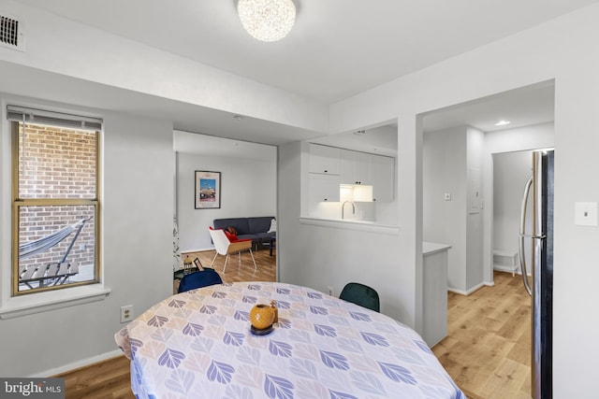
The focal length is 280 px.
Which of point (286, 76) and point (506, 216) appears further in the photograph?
point (506, 216)

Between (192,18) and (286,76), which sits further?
(286,76)

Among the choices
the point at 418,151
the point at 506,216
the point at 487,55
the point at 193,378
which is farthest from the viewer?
the point at 506,216

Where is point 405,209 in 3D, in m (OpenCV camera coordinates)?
(0.88, 0.09, 2.29)

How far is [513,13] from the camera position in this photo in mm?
1533

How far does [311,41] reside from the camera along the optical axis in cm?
182

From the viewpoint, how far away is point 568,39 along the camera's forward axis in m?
1.52

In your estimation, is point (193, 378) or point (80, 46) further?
point (80, 46)

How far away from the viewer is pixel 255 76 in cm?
233

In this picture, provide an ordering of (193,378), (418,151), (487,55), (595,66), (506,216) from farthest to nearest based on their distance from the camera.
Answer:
1. (506,216)
2. (418,151)
3. (487,55)
4. (595,66)
5. (193,378)

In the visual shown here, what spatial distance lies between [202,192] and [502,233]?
6.30 m

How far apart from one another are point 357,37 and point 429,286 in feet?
6.92

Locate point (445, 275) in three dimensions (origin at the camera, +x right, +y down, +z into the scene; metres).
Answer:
(1.41, 0.73, 2.68)

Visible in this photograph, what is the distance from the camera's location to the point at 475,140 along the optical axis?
4.12 metres

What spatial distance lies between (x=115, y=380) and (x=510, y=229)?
6.04 m

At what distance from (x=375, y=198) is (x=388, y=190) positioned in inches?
16.2

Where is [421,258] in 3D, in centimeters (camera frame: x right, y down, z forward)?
(101, 49, 228)

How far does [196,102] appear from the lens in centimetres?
209

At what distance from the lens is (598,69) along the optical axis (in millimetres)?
1415

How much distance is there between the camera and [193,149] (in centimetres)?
589

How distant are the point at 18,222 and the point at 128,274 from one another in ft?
2.74

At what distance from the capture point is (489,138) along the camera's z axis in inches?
169

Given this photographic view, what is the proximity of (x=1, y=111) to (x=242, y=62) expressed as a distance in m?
1.68
